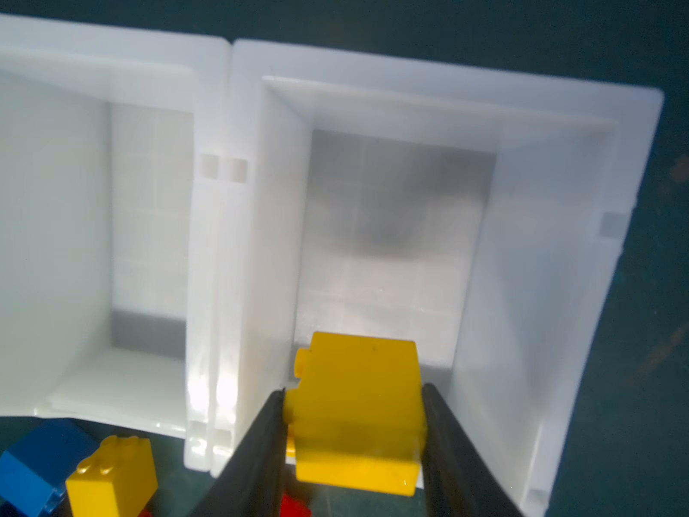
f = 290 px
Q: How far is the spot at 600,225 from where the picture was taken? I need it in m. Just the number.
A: 0.087
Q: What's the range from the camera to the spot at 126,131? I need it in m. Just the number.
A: 0.164
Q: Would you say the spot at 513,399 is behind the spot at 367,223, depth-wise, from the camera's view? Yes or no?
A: No.
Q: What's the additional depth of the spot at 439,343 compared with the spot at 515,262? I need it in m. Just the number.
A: 0.053
